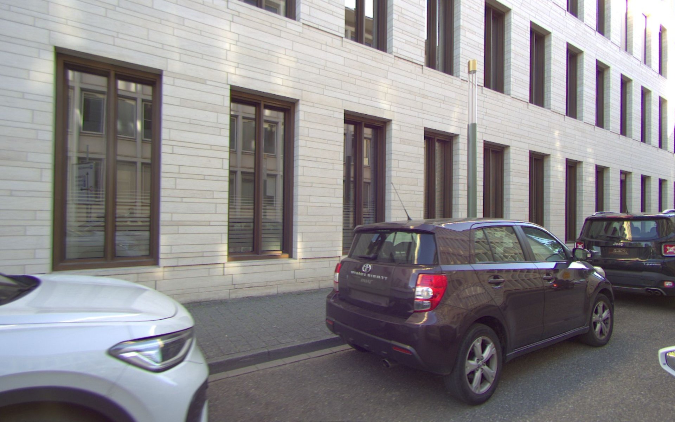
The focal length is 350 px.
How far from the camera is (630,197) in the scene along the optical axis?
16.1 m

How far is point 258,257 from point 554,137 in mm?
11285

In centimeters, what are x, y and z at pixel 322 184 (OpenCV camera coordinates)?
(-37, -57, 711)

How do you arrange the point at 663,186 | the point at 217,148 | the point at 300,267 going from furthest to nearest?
1. the point at 663,186
2. the point at 300,267
3. the point at 217,148

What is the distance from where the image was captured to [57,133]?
16.3 feet

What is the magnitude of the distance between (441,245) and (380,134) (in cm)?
573

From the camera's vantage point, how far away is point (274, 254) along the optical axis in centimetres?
671

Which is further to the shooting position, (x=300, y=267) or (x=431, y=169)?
(x=431, y=169)

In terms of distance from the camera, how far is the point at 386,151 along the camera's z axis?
26.9ft

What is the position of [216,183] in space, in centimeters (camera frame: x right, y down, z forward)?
(-212, -50, 594)

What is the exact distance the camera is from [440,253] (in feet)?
9.56

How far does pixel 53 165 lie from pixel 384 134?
6201 millimetres

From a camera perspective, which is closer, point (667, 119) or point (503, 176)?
point (503, 176)

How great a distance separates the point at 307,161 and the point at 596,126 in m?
13.4

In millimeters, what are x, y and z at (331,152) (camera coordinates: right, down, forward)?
(-179, -1213, 7214)

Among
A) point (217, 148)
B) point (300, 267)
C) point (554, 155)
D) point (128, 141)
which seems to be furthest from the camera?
point (554, 155)

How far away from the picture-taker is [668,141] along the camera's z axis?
786 inches

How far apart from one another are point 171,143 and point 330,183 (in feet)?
10.0

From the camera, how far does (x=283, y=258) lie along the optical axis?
21.7 ft

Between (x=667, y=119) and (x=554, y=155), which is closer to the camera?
(x=554, y=155)

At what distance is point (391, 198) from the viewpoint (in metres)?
8.10

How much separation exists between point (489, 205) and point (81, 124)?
12094 millimetres

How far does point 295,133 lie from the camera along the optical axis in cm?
680
